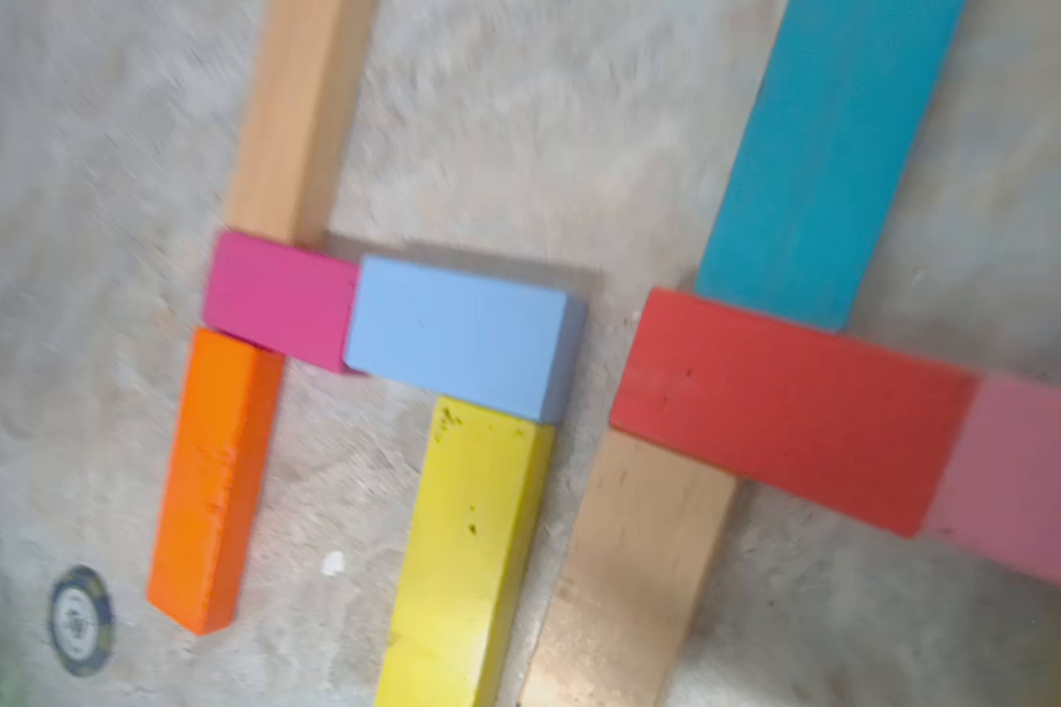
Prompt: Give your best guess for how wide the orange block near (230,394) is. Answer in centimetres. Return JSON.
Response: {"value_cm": 3.1}

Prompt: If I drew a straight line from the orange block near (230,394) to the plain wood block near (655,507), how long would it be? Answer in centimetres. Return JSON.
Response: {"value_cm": 13.2}

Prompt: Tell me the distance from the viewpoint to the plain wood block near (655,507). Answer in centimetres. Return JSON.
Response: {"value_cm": 13.9}

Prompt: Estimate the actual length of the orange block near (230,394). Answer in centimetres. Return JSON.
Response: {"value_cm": 8.8}

